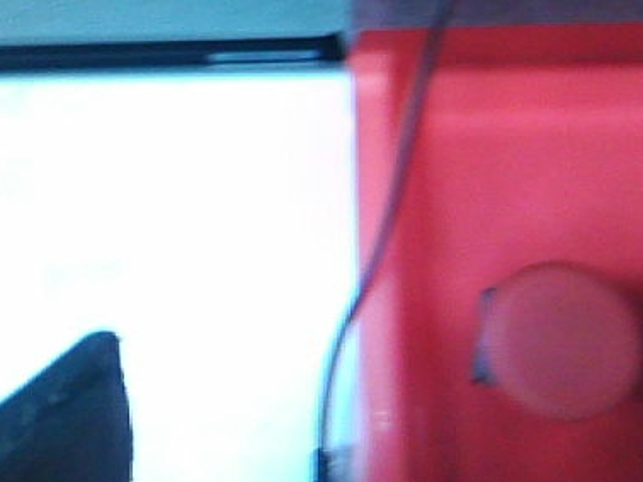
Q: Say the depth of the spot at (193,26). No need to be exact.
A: about 24 centimeters
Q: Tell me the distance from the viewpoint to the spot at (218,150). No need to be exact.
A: about 30 centimeters
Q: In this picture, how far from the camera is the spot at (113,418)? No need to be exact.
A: about 11 centimeters
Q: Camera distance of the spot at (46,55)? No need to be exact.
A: about 31 centimeters
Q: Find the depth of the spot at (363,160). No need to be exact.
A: about 26 centimeters
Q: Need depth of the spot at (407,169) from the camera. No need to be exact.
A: about 26 centimeters
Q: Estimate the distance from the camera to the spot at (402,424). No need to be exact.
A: about 24 centimeters
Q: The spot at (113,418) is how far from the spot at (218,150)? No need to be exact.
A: about 20 centimeters
